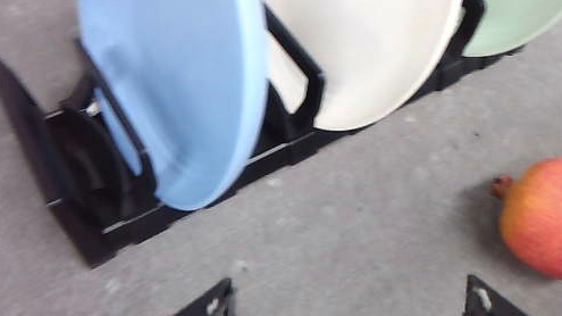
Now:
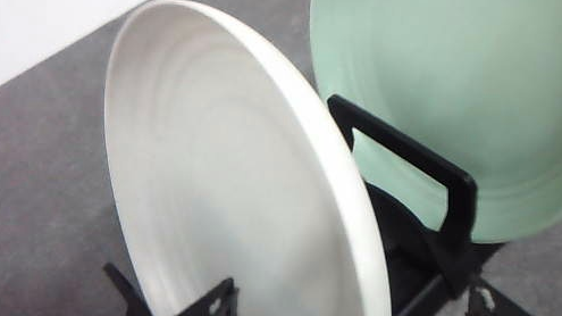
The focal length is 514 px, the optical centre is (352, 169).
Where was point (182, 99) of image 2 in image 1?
out of view
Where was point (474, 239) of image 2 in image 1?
[465, 51]
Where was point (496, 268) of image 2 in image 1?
[467, 81]
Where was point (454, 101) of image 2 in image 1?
out of view
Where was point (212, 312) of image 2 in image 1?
on the gripper
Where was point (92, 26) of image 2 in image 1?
out of view
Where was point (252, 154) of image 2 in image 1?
out of view
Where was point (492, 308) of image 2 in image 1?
on the gripper
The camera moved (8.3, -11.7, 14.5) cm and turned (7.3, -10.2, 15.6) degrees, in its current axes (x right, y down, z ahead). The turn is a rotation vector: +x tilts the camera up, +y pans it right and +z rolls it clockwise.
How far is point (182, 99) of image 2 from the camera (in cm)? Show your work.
Same point in image 1: out of view, so can't triangulate
Depth ≈ 25.3 cm
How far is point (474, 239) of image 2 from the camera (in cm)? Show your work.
Same point in image 1: (465, 51)
Lens distortion: small
Without the rotation = (465, 51) rotated by (-7.3, 10.2, -15.6) degrees = (532, 74)
Disparity in y = 74 - 239 = -165 px
Pixels from centre = 74 - 169 = -95 px
Depth = (focal length · move down - pixels from centre · move ahead) / disparity = (514 · (-11.7) - (-95) · 14.5) / (-165) = (-6013.8 - (-1377.5)) / (-165) = -4636.3 / (-165) = 28.1 cm
